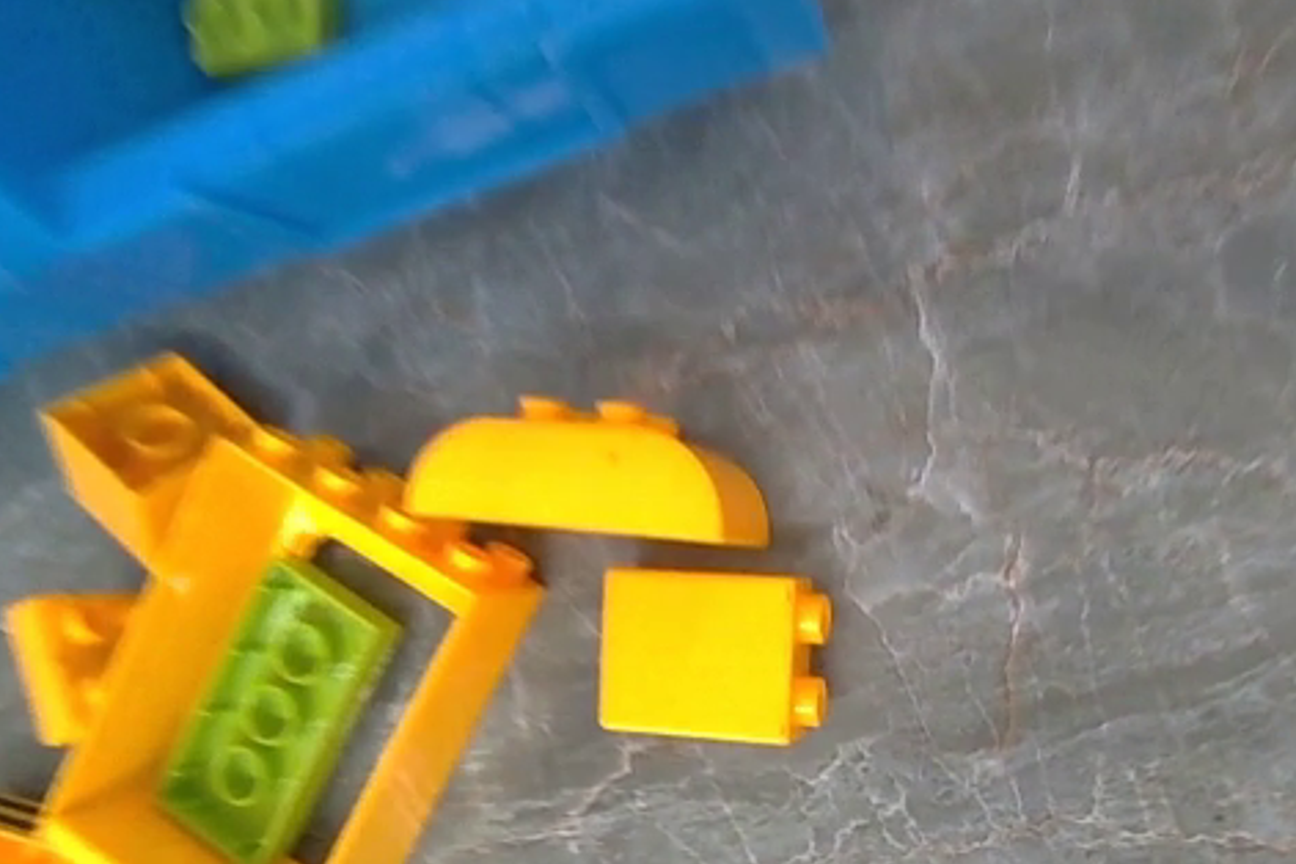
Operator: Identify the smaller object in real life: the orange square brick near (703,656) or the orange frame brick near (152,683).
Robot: orange square brick
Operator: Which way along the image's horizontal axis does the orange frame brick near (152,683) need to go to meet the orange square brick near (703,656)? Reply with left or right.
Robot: right
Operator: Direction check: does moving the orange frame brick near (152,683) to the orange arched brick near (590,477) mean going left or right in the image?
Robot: right
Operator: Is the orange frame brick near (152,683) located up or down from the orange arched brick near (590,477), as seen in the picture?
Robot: down
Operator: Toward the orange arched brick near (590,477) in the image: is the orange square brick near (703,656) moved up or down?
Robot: up
